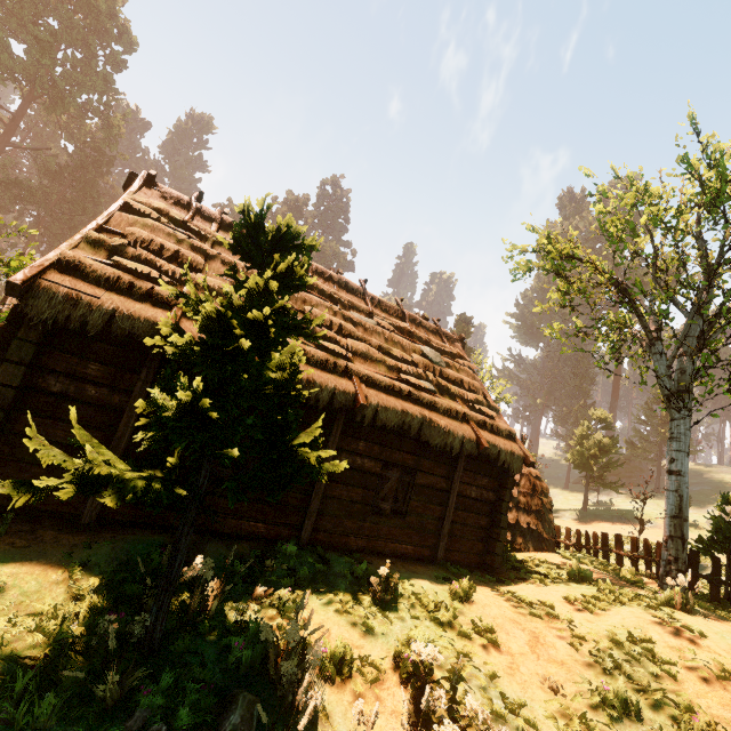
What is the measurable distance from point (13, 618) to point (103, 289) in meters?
4.87

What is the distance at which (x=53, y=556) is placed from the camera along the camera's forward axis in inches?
201

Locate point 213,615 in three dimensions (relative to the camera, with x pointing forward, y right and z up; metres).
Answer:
(5.53, -2.31, -3.78)

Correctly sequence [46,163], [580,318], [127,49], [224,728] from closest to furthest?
1. [224,728]
2. [46,163]
3. [127,49]
4. [580,318]

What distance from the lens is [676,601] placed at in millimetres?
8078

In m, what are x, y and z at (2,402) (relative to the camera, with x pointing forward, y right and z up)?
(5.62, -5.58, -0.57)

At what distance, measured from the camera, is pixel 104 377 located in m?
6.43

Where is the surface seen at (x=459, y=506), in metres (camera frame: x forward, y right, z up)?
(10.30, 2.65, -3.97)

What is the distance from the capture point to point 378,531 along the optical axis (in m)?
8.99

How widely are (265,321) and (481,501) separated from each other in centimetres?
909

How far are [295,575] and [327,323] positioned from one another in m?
5.97

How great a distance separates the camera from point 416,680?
17.1 ft

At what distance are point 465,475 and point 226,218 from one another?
10.3 metres

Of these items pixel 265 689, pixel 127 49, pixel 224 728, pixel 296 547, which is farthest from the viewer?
pixel 127 49

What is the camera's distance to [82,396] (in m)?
6.30

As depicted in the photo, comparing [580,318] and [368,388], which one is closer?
[368,388]

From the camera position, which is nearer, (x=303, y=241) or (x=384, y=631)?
(x=303, y=241)

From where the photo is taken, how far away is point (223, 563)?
262 inches

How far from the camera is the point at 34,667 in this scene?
380 centimetres

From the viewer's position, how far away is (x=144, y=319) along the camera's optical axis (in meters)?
6.45

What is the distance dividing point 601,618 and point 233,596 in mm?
7352

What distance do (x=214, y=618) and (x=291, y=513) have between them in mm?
2637

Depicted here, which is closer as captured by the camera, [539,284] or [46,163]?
[46,163]
